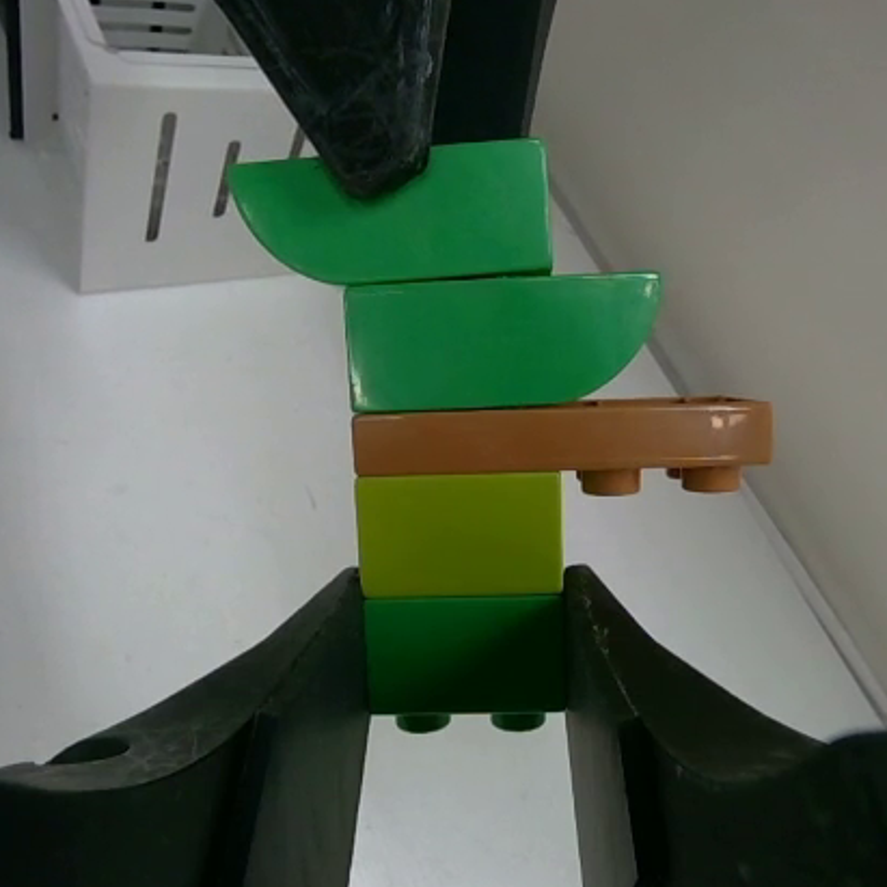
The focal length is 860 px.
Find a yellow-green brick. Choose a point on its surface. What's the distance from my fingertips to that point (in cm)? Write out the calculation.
Where the fingertips would meet: at (470, 587), depth ≈ 14.9 cm
Yellow-green brick: at (437, 534), depth ≈ 13.0 cm
Ahead = object depth - fingertip depth = 13.0 - 14.9 = -1.9 cm
Right of the fingertips ≈ -0.4 cm
Down from the fingertips ≈ -1.0 cm
Total distance = sqrt(ahead^2 + right^2 + down^2) = sqrt((-1.9)^2 + (-0.4)^2 + (-1.0)^2) = 2.2 cm
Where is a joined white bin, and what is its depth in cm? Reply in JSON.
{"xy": [143, 91], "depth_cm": 33.9}
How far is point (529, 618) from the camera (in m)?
0.132
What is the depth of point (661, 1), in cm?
55.4
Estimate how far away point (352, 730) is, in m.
0.120
